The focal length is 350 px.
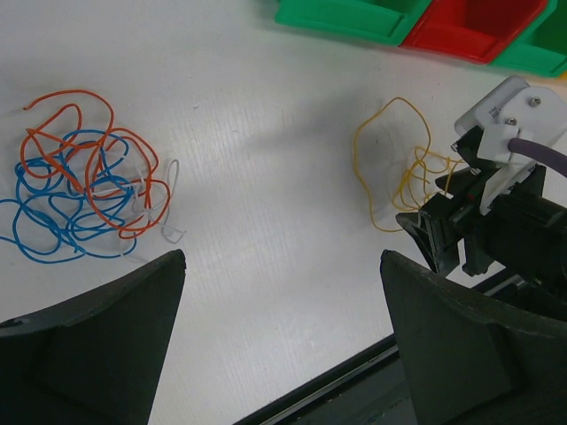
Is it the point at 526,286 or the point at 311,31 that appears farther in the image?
the point at 526,286

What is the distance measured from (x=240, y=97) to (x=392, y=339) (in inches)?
13.05

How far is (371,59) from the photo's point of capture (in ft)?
1.096

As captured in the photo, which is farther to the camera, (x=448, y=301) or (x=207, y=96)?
(x=207, y=96)

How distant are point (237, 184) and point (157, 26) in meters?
0.134

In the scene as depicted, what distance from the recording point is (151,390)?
112 mm

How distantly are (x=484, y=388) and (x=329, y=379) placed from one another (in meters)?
0.355

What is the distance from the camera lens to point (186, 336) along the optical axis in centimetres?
31.2

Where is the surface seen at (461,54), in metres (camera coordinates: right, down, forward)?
(0.173, -0.162, 0.340)

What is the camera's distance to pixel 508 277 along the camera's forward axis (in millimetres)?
501

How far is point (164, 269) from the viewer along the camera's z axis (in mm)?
123

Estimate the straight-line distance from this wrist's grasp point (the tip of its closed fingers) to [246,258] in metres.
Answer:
0.176

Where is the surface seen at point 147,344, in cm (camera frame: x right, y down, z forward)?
(-4.3, 4.0, 10.8)

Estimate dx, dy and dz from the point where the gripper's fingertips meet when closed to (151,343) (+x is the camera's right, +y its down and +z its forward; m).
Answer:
(-0.042, 0.024, -0.037)

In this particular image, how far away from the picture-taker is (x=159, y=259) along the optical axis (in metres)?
0.128

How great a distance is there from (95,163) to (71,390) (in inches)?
8.68

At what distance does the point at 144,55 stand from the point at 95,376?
0.793 feet

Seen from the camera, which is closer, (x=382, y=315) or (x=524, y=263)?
(x=524, y=263)

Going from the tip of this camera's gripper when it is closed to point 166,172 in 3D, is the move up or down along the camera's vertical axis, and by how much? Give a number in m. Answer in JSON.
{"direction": "up", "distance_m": 0.054}

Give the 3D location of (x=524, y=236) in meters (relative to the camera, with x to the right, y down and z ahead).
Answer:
(0.161, 0.013, 0.232)

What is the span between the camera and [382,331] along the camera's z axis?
413 millimetres

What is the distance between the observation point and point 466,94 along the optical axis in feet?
1.294

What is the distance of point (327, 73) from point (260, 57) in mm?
66

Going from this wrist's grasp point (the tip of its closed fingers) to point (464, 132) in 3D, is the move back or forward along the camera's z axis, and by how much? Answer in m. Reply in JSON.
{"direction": "forward", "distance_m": 0.058}

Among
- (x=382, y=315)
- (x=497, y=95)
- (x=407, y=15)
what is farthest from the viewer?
(x=382, y=315)

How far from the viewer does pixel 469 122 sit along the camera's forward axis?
0.201 metres

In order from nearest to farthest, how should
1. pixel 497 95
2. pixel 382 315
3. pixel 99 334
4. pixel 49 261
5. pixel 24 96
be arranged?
1. pixel 99 334
2. pixel 497 95
3. pixel 24 96
4. pixel 49 261
5. pixel 382 315
